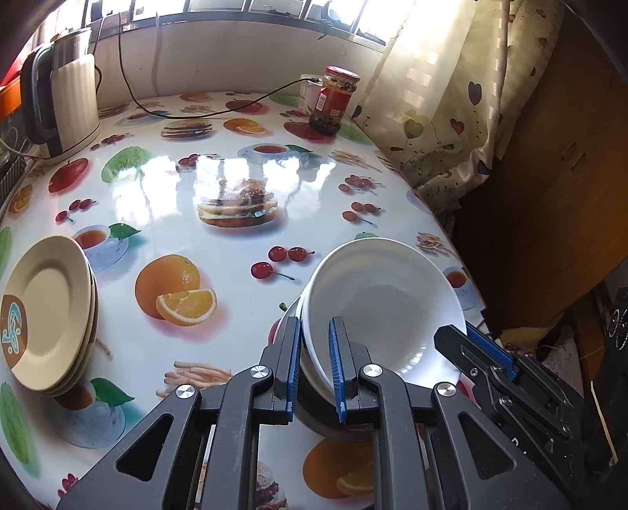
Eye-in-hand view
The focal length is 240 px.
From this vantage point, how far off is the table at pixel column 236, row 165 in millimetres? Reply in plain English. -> About 300mm.
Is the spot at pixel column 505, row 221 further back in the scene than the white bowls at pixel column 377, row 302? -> yes
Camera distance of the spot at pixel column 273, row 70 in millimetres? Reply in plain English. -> Depth: 453mm.
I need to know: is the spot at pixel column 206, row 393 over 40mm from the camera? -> yes
